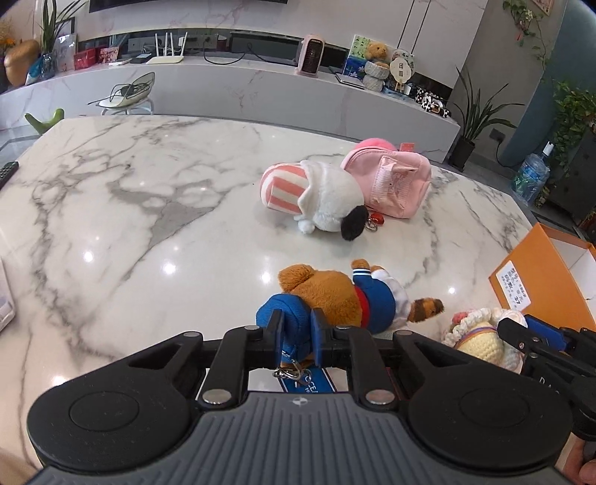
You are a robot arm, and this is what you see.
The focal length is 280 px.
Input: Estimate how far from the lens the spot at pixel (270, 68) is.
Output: I'd say 124.7 cm.
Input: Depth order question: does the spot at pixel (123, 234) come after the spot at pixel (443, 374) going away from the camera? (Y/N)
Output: Y
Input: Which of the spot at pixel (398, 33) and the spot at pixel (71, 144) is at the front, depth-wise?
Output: The spot at pixel (71, 144) is in front.
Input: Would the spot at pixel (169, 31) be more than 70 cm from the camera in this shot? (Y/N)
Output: Y
